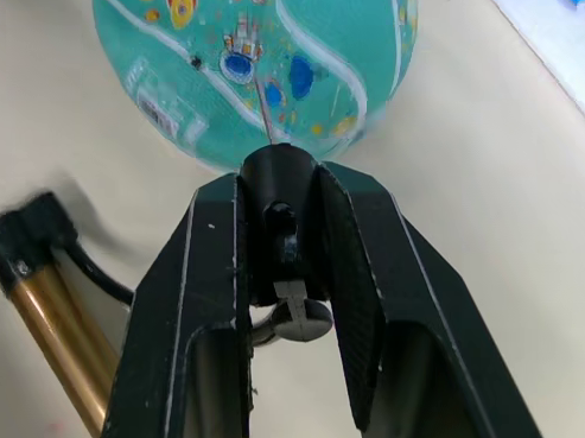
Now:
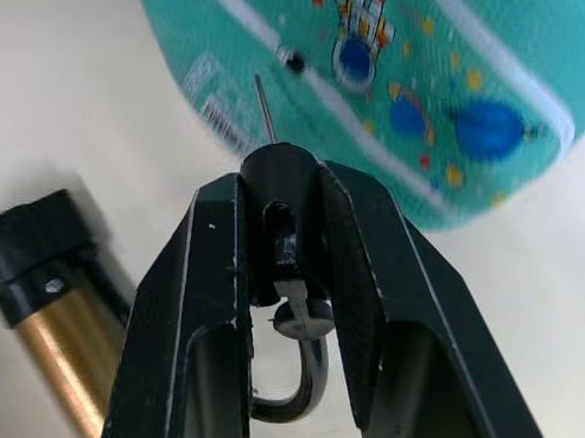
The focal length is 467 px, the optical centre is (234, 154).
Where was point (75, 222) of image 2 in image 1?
[60, 217]
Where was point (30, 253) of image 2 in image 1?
[25, 236]
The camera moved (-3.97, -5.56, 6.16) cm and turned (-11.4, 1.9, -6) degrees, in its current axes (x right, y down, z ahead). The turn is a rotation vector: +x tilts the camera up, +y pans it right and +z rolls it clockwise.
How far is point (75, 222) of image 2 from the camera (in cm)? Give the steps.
Match in image 1: (60, 217)
Lens distortion: small
With the camera's turn undone = (60, 217) rotated by (11.4, -1.9, 6) degrees = (42, 104)
Parallax in y = 104 - 222 = -118 px
Pixels from centre = 104 - 154 = -50 px
Depth = (focal length * move down - pixels from centre * move ahead) / parallax = (467 * (-5.56) - (-50) * 6.16) / (-118) = (-2596.52 - (-308)) / (-118) = -2288.52 / (-118) = 19.4 cm
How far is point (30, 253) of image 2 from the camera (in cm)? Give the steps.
Match in image 1: (25, 236)
Lens distortion: small
With the camera's turn undone = (25, 236) rotated by (11.4, -1.9, 6) degrees = (6, 120)
Parallax in y = 120 - 253 = -133 px
Pixels from centre = 120 - 154 = -34 px
Depth = (focal length * move down - pixels from centre * move ahead) / parallax = (467 * (-5.56) - (-34) * 6.16) / (-133) = (-2596.52 - (-209.44)) / (-133) = -2387.08 / (-133) = 17.9 cm
